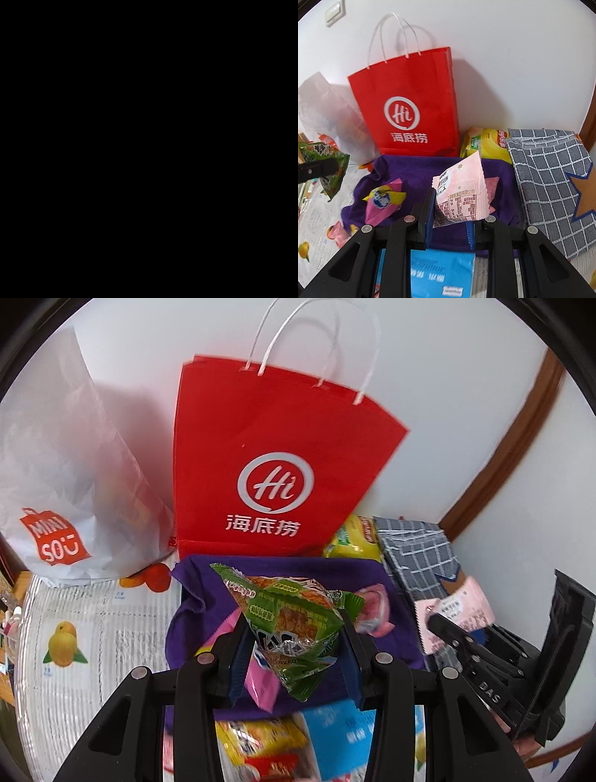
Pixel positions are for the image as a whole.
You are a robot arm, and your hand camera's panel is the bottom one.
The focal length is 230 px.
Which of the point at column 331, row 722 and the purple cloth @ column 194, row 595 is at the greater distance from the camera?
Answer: purple cloth @ column 194, row 595
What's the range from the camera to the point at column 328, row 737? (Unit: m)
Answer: 0.172
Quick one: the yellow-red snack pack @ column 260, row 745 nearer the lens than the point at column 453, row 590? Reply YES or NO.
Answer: YES
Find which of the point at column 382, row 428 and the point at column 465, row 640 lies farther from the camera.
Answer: point at column 382, row 428
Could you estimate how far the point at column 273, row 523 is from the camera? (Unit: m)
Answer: 0.291
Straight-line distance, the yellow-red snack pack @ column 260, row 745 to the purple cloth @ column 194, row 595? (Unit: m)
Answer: 0.187
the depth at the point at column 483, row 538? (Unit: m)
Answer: 0.488
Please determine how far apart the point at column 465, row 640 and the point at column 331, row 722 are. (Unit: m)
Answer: 0.147
